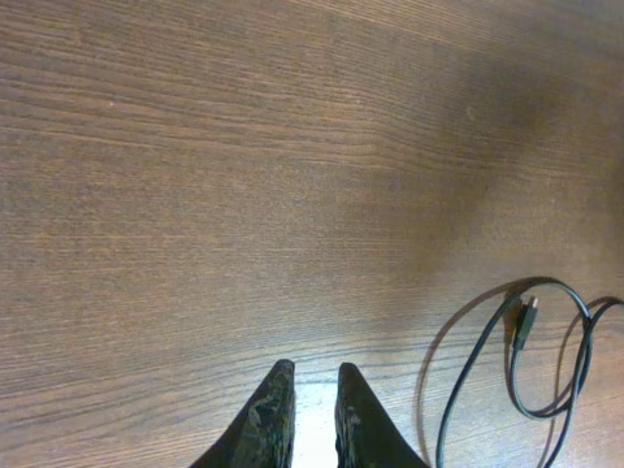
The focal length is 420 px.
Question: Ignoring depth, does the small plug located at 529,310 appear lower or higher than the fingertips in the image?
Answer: higher

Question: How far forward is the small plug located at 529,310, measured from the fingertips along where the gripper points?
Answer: about 254 millimetres

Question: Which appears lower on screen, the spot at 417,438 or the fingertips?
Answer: the spot at 417,438

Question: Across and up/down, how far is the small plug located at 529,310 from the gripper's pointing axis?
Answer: 194 millimetres to the right, 166 millimetres down

